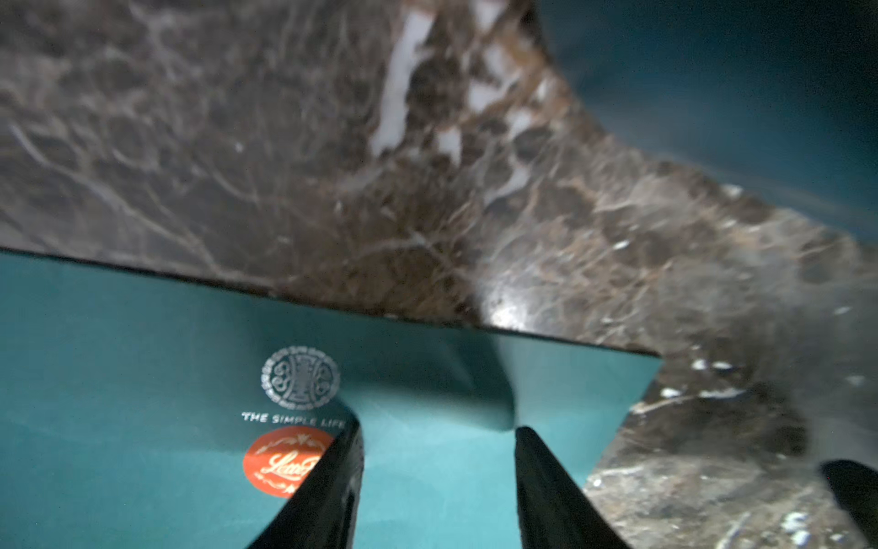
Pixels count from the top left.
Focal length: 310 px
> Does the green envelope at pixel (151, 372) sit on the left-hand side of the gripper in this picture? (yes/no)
Yes
